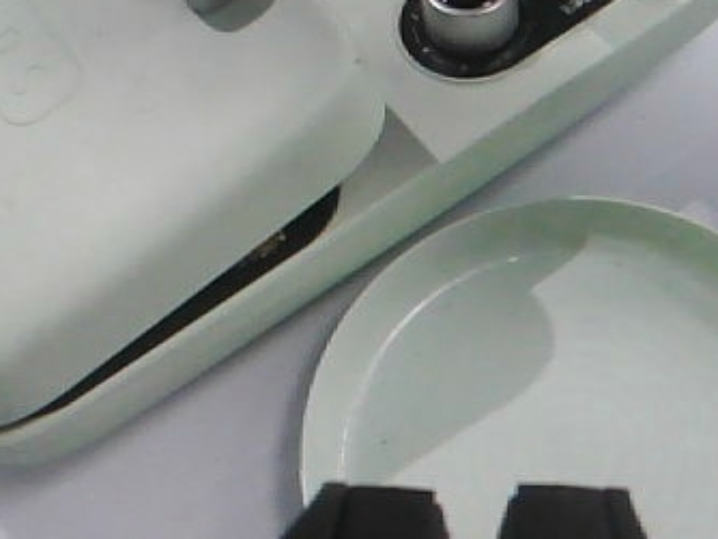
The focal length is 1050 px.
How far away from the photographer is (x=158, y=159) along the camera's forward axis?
305mm

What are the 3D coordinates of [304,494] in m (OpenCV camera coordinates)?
(-0.018, 0.074, 0.346)

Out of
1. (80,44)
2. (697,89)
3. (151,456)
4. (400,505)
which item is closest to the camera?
(400,505)

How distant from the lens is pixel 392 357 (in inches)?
14.87

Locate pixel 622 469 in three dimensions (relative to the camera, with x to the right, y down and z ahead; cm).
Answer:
(8.9, 6.8, 34.8)

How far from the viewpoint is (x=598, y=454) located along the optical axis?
1.153 ft

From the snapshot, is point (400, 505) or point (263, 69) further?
point (263, 69)

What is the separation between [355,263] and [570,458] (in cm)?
10.0

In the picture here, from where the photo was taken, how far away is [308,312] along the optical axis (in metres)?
0.397

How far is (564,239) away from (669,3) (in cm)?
9.2

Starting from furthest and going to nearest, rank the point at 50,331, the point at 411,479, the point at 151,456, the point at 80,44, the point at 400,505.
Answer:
the point at 151,456, the point at 411,479, the point at 80,44, the point at 50,331, the point at 400,505

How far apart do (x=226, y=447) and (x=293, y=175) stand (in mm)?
116

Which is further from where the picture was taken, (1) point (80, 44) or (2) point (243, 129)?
(1) point (80, 44)

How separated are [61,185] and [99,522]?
12.8 cm

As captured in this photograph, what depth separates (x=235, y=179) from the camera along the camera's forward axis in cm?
30.4

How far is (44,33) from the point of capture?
329 millimetres

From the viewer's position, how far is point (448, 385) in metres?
0.371

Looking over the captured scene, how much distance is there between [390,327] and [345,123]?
95 millimetres

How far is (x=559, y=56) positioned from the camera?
0.365 metres

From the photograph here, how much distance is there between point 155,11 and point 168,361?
106mm

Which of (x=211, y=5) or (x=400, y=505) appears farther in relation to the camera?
(x=211, y=5)

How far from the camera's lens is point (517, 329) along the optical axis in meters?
0.377

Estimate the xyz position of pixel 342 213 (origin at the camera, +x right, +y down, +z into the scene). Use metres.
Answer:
(-0.005, -0.018, 0.349)
